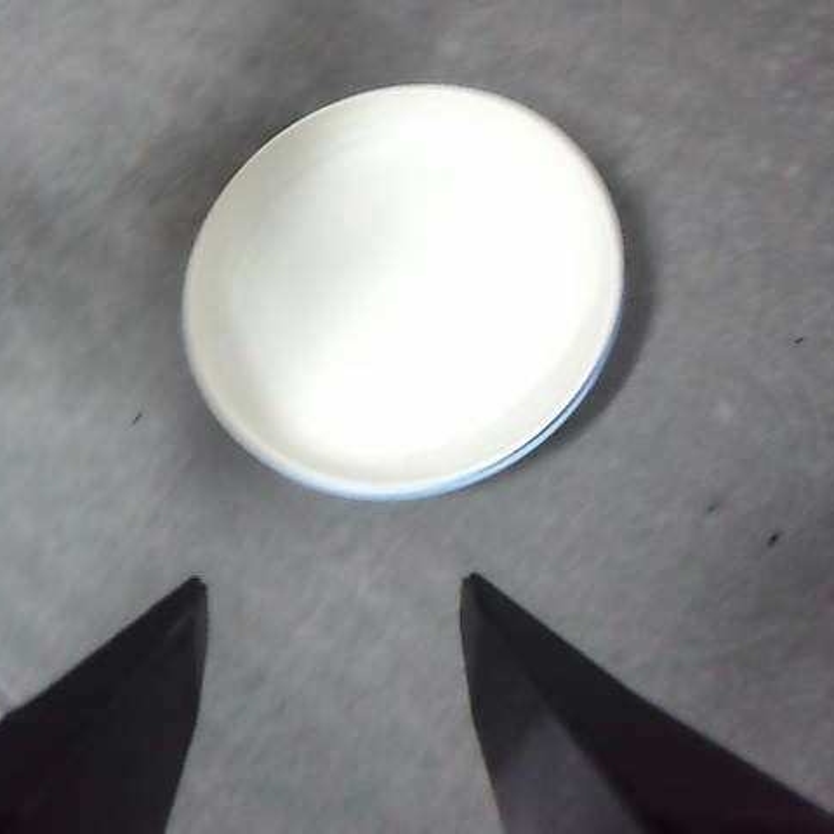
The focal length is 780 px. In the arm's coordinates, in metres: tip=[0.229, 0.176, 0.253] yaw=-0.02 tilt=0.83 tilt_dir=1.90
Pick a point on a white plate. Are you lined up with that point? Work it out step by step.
White plate: pixel (403, 282)
Going straight down, the gripper lands at: (518, 691)
Error right in the image: about -0.038 m
Error up in the image: about 0.190 m
Image right, in the arm's axes = (cos(yaw), sin(yaw)) = (cos(-0.02), sin(-0.02)) = (1.000, -0.020)
Image up, in the arm's axes = (-sin(yaw), cos(yaw)) = (0.020, 1.000)
Move = error right * image right + error up * image up = -0.038 * (1.000, -0.020) + 0.190 * (0.020, 1.000) = (-0.034, 0.191) m
Target = tip + move = (0.229, 0.176) + (-0.034, 0.191) = (0.195, 0.367) m
Length of the move = sqrt((-0.034)^2 + 0.191^2) = 0.194 m
Lined up (within 0.02 m)? 0.194 >= 0.02, so no
